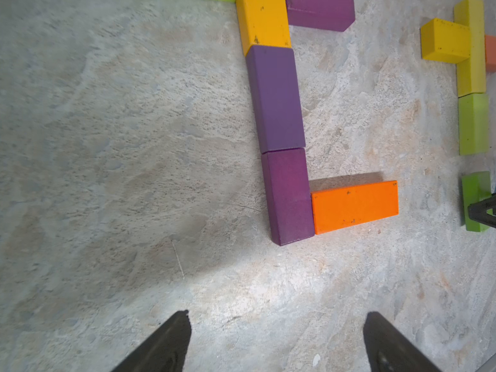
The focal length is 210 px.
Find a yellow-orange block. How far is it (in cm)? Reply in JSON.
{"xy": [445, 37], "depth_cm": 20.3}
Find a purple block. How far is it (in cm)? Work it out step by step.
Position in the image: (284, 164)
Opposite edges: (282, 150), (294, 241)
Apparent size = √((294 - 282)² + (241 - 150)²) = 92 px
Real size ≈ 5.7 cm
Depth = focal length × real size / apparent size = 210 × 5.7 / 92 = 13.0 cm
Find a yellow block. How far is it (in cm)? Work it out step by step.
Position in the image: (262, 11)
Opposite edges: (239, 26), (287, 19)
Apparent size = √((287 - 239)² + (26 - 19)²) = 49 px
Real size ≈ 3.0 cm
Depth = focal length × real size / apparent size = 210 × 3.0 / 49 = 12.9 cm
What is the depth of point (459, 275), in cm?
25.2
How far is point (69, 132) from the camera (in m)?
0.105
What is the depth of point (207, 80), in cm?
13.0
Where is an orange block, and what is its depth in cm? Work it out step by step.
Position in the image: (352, 206)
Opposite edges: (353, 186), (358, 224)
Apparent size = √((358 - 353)² + (224 - 186)²) = 38 px
Real size ≈ 2.8 cm
Depth = focal length × real size / apparent size = 210 × 2.8 / 38 = 15.5 cm
